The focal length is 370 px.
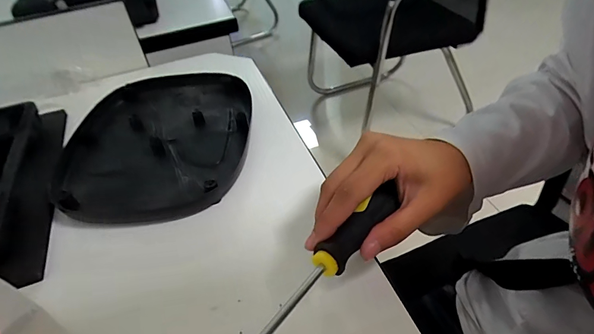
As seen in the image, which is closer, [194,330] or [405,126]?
[194,330]

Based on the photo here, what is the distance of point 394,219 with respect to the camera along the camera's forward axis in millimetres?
249

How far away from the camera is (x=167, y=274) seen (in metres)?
0.282

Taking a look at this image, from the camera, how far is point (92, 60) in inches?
19.30

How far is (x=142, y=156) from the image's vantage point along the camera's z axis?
0.387 metres

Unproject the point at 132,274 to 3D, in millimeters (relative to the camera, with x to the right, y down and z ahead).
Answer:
(-123, 80, 281)

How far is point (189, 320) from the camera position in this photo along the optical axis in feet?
0.840

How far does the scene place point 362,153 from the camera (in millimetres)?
264

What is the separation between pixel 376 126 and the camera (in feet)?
5.207

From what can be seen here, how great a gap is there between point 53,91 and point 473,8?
119.6 cm

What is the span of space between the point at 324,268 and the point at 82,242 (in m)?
0.220

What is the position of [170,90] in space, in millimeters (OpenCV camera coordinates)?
(-161, -98, 479)

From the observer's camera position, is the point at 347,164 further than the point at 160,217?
No

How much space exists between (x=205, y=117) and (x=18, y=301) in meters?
0.241

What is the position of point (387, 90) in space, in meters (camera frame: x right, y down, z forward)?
(0.371, -0.315, 1.533)

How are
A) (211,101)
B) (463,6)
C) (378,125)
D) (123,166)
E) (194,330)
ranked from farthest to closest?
1. (378,125)
2. (463,6)
3. (211,101)
4. (123,166)
5. (194,330)

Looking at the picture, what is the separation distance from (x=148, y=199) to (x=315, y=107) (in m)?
1.448

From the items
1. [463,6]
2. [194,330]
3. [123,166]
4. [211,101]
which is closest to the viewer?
[194,330]

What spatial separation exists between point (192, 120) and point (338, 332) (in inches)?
10.88

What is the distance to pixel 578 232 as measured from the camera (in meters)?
0.272

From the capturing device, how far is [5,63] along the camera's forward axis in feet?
1.463

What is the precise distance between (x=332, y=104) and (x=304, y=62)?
74.0cm
